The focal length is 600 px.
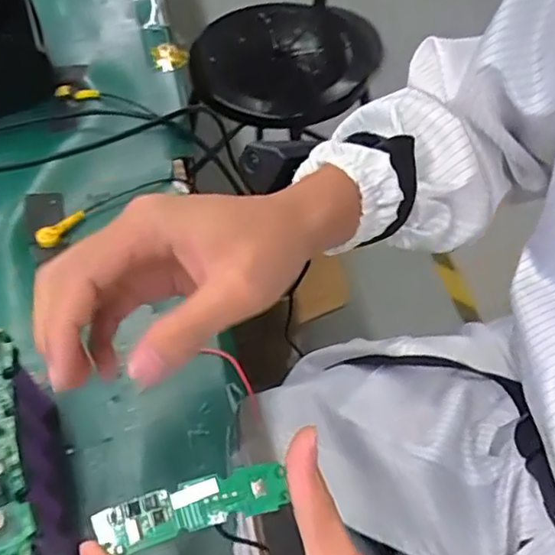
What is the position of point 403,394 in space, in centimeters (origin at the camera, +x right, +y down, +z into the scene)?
(10.1, 9.4, 49.2)

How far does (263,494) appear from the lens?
0.803ft

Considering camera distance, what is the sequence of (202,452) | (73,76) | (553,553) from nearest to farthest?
(202,452) < (553,553) < (73,76)

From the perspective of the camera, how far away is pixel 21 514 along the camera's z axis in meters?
0.261

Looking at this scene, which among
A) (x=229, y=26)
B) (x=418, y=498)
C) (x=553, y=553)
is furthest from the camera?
(x=229, y=26)

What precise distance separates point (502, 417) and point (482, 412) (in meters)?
0.025

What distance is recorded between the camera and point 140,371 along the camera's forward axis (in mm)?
236

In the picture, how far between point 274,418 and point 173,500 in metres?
0.233

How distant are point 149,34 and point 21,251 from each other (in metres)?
0.266

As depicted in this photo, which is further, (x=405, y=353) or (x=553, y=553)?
(x=405, y=353)

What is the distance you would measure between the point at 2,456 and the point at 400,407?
30.9cm

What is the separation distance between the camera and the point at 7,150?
48.2cm

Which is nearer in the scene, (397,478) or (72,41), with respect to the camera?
(397,478)

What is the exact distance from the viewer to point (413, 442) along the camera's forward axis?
1.499 ft

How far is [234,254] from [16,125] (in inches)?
13.14

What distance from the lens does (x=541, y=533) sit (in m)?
0.406

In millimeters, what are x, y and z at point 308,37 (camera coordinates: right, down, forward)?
(55, -440, 1111)

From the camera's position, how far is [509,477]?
1.420 ft

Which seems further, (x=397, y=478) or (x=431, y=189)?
(x=397, y=478)

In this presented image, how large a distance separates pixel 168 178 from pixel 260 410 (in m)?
0.198

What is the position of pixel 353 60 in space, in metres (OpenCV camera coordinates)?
(0.137, -0.397, 1.114)

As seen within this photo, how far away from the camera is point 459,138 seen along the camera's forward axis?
361 mm

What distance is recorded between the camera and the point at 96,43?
56.6 cm
